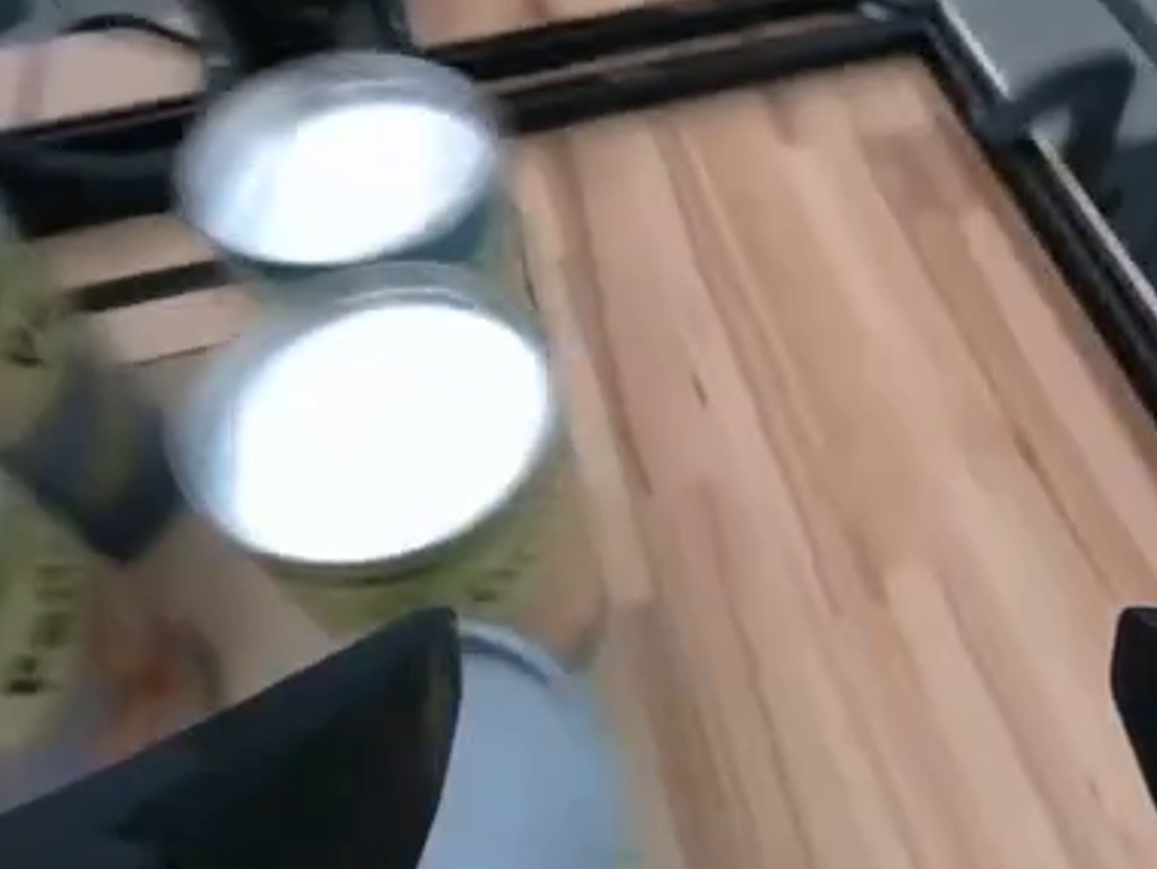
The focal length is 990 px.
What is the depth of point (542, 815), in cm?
18.7
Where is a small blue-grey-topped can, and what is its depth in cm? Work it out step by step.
Location: (341, 162)
Opposite edges: (176, 182), (504, 170)
Apparent size = √((504 - 176)² + (182 - 170)²) = 328 px
Actual size ≈ 7.0 cm
Depth = focal length × actual size / apparent size = 990 × 7.0 / 328 = 21.1 cm
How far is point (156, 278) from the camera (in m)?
0.529
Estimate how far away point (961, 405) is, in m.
0.476
